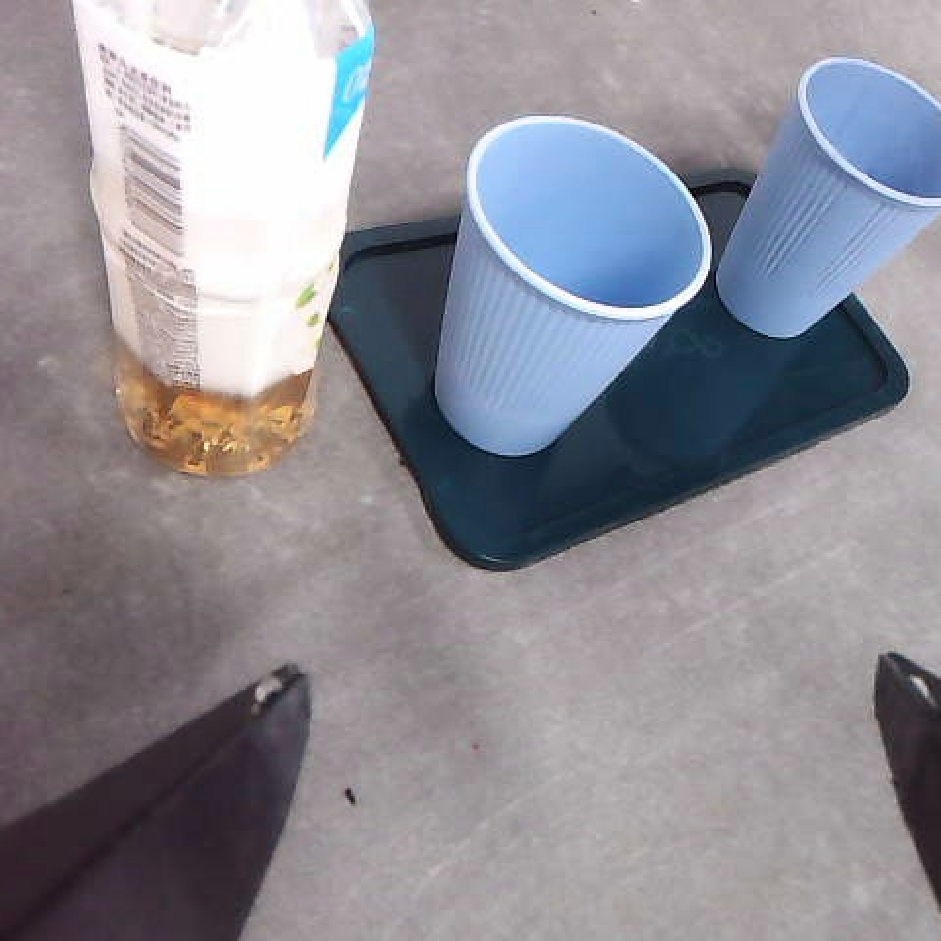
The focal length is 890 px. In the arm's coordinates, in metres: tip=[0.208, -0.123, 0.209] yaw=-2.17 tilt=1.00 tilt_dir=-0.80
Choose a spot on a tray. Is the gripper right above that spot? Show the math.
Tray: at (718, 400)
Going straight down, the gripper lands at: (413, 917)
Gap right in the picture: about 0.116 m
Gap up in the picture: about 0.225 m
Picture right, in the arm's axes = (cos(yaw), sin(yaw)) = (cos(-2.17), sin(-2.17)) = (-0.564, -0.826)
Picture up, in the arm's axes = (-sin(yaw), cos(yaw)) = (0.826, -0.564)
Move = gap right * picture right + gap up * picture up = 0.116 * (-0.564, -0.826) + 0.225 * (0.826, -0.564) = (0.120, -0.223) m
Target = tip + move = (0.208, -0.123) + (0.120, -0.223) = (0.328, -0.346) m
Length of the move = sqrt(0.120^2 + (-0.223)^2) = 0.253 m
Lined up (within 0.02 m)? 0.253 >= 0.02, so no
